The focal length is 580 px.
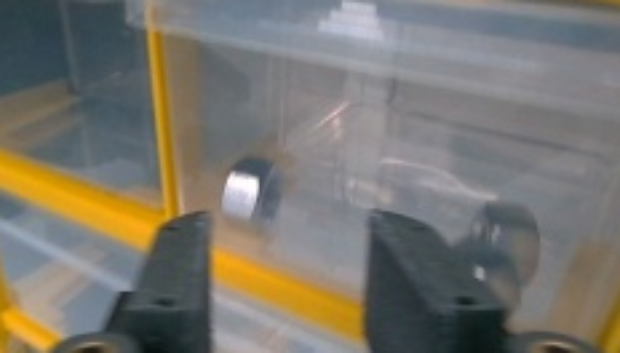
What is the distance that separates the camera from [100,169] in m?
0.19

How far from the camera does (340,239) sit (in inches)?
6.03

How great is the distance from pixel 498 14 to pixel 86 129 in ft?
0.45

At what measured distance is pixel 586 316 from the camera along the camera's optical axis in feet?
0.41

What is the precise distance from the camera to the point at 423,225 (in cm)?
10.3

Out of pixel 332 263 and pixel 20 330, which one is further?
pixel 20 330

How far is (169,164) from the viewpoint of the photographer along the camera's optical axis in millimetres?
168

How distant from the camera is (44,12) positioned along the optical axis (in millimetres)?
181

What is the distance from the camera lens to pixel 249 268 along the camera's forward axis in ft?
0.55

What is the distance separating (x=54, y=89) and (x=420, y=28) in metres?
0.13

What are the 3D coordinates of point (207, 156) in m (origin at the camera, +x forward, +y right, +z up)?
(0.164, -0.030, 0.006)

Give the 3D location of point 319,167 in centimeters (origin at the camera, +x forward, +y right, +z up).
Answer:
(14.9, 0.2, 0.2)

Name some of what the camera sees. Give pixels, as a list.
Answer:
- clear drawer [479, 145]

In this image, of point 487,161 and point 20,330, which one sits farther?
point 20,330

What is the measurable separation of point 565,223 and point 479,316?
0.06m

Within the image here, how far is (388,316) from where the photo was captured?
9.3 cm

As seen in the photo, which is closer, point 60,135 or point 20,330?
point 60,135

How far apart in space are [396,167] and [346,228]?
2.4 cm
